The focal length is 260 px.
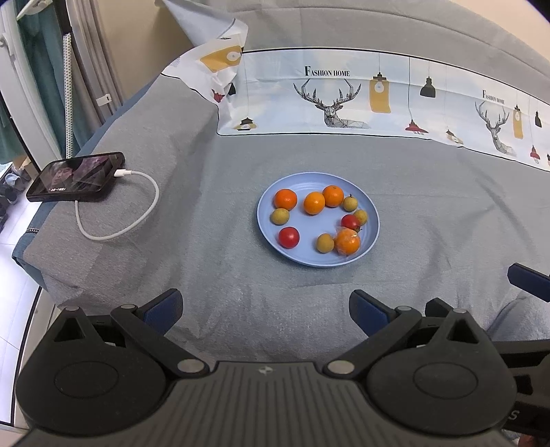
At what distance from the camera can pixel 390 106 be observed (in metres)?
0.629

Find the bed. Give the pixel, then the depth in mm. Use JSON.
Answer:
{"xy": [206, 268], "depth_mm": 366}

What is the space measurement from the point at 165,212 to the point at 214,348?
0.195m

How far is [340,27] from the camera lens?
0.507 m

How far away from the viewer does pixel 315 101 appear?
655mm

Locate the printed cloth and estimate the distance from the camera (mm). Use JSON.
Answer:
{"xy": [327, 96], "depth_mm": 646}

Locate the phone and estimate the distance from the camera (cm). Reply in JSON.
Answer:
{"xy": [76, 177], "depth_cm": 25.1}

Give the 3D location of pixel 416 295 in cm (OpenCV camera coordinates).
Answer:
(21.9, 9.7, 32.3)

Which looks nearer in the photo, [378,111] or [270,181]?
[270,181]

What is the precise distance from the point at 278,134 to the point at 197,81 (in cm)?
23.5

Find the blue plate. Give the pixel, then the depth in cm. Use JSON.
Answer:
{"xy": [268, 224], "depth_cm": 40.6}

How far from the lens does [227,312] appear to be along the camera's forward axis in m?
0.322

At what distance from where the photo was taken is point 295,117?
640 mm

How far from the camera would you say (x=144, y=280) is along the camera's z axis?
0.271 m

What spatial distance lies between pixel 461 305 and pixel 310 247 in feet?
0.861

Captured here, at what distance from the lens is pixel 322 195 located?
1.401 ft

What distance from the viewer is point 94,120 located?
26.87 inches

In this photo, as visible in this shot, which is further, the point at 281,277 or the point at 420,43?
the point at 420,43

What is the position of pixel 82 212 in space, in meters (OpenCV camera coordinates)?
(-0.211, -0.020, 0.235)

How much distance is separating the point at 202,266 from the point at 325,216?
0.213 m
